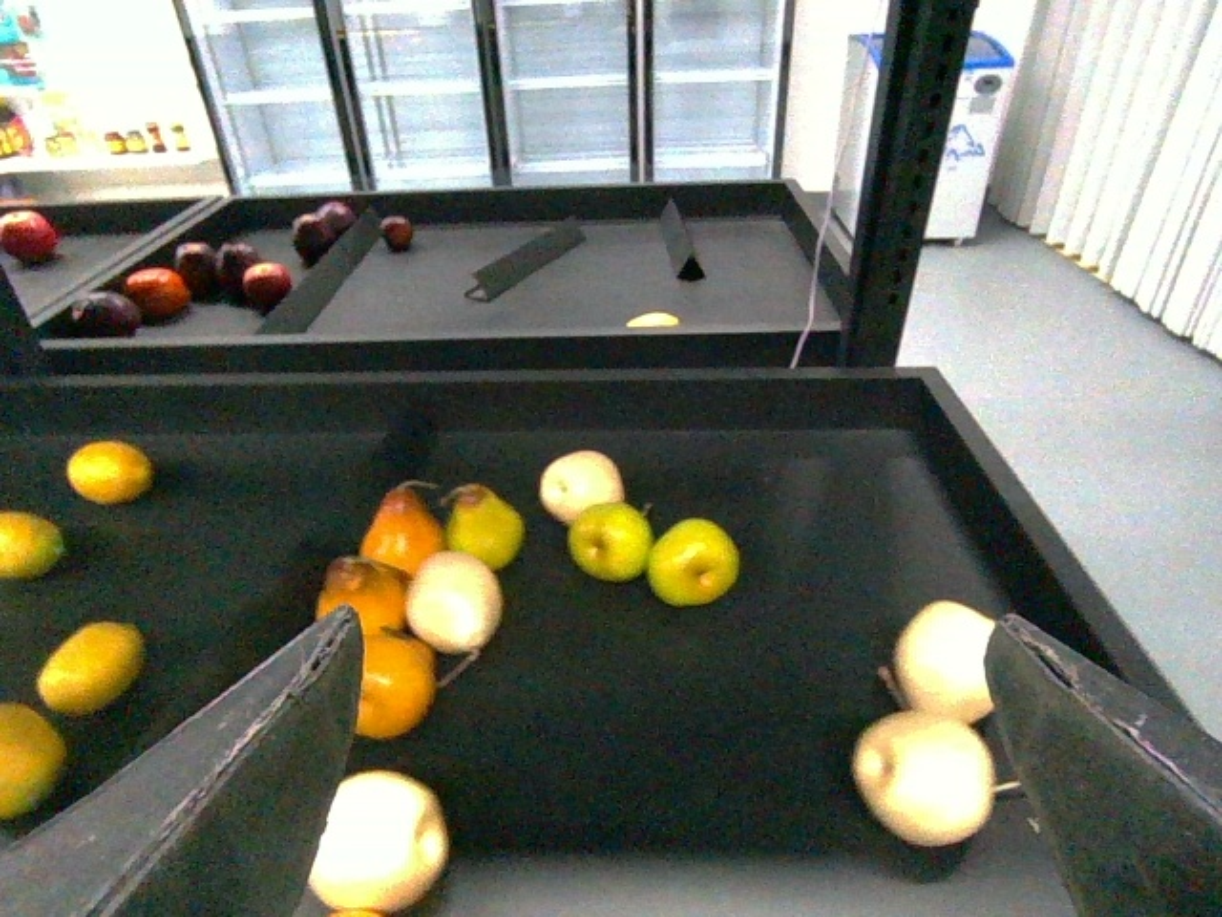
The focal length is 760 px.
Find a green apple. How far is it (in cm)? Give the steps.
Location: (611, 541)
Edge pixels: (568, 542), (652, 542)
Span in pixels = 652 - 568 = 84 px
Real span ~ 7.6 cm
Depth = focal length * real span / span in pixels = 760 * 7.6 / 84 = 68.8 cm
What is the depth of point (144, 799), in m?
0.066
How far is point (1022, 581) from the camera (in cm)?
64.8
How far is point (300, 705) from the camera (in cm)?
8.1
